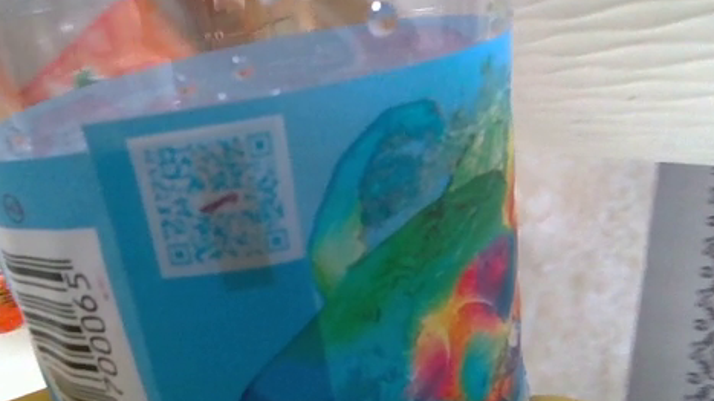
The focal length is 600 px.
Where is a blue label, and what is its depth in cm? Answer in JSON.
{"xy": [265, 288], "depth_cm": 5.7}
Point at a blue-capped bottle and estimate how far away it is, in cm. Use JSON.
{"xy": [214, 52], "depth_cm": 5.7}
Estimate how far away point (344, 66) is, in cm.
5.7
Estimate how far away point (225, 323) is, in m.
0.058
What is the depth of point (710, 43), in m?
0.270
